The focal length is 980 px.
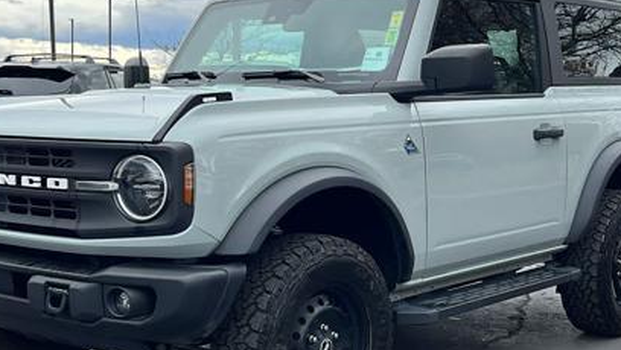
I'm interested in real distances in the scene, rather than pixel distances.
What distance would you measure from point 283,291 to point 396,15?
1638 millimetres

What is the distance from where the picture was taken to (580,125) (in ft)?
17.9

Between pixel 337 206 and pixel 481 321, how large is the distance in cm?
228

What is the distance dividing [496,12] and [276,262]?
2172mm

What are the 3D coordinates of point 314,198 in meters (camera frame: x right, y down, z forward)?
(0.02, 0.10, 4.06)

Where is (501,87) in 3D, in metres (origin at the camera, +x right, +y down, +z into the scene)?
(0.98, -0.45, 5.07)

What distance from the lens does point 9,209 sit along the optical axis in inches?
150

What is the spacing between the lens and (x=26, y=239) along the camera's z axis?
3.68m

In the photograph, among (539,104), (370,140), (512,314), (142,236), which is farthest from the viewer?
(512,314)

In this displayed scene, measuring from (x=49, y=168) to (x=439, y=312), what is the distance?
1.81 meters

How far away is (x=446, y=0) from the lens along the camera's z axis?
4.81 m

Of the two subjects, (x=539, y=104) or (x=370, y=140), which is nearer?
(x=370, y=140)

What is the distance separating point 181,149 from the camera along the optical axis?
3368 mm

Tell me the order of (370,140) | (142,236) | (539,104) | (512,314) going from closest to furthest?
1. (142,236)
2. (370,140)
3. (539,104)
4. (512,314)

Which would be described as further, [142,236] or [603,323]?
[603,323]

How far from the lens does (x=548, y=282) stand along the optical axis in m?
5.15

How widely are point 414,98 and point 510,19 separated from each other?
118 cm

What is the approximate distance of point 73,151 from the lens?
3563mm

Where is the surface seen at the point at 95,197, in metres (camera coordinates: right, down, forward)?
(-0.77, 0.08, 3.51)

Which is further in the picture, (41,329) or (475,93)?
(475,93)

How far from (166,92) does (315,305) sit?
1.08 m

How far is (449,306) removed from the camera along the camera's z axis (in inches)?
176

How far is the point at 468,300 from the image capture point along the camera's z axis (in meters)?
4.62
